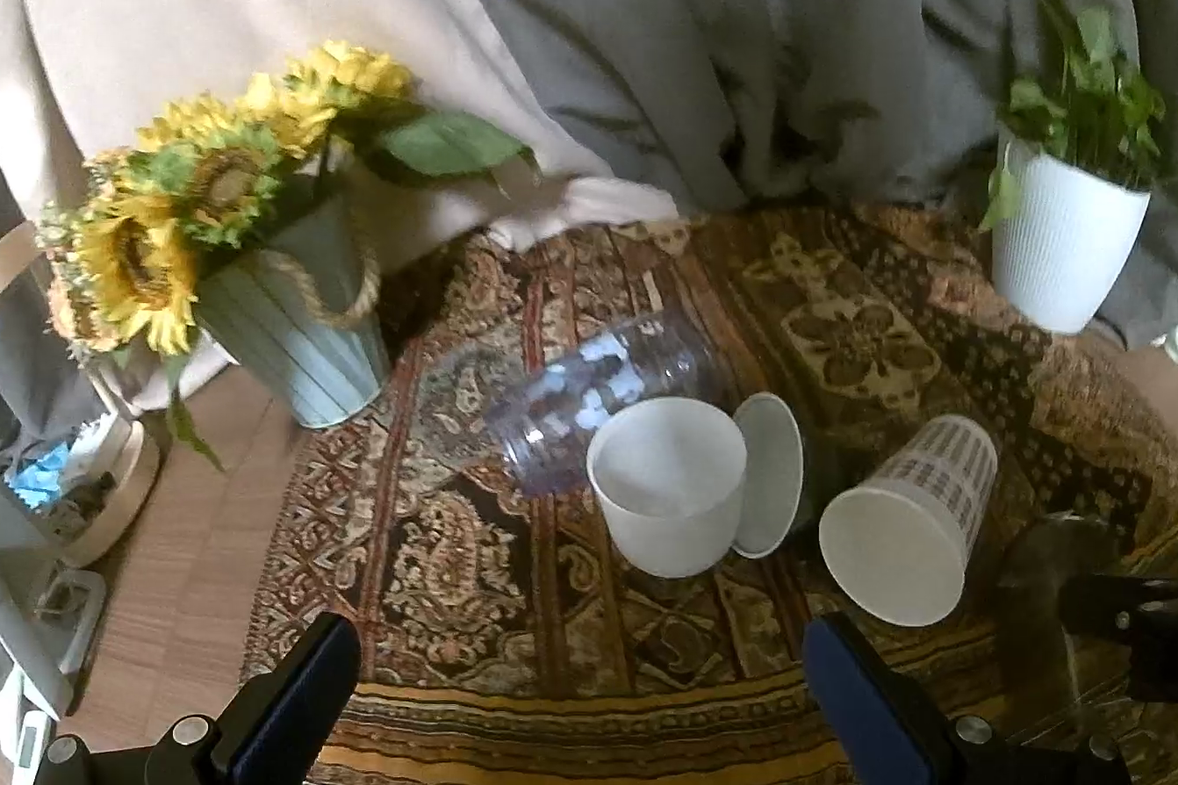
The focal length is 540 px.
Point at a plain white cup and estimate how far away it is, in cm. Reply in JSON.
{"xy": [667, 466], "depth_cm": 22.8}
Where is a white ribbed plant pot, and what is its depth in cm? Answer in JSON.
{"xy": [326, 371], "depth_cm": 36.1}
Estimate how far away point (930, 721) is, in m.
0.07
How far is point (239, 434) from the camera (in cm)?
43.2
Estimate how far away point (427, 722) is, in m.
0.23
